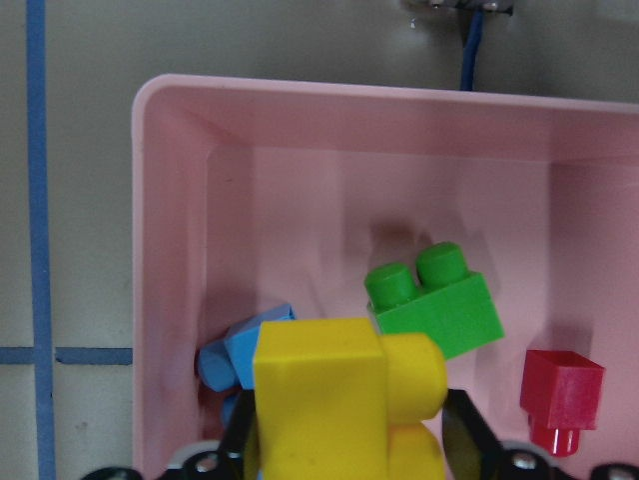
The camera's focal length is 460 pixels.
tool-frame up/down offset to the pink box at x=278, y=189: Up by 75 mm.
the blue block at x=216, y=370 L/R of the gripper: Left.
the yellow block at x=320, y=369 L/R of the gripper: Left.
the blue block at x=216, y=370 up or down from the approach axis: Down.
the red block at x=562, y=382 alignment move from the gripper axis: Right by 124 mm, then down by 34 mm.
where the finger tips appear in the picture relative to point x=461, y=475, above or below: Above.
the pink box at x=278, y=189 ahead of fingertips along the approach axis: 121 mm.
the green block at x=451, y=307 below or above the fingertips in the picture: Above.
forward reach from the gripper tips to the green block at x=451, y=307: 93 mm.
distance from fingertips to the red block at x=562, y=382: 164 mm.
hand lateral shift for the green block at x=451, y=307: Right by 57 mm.
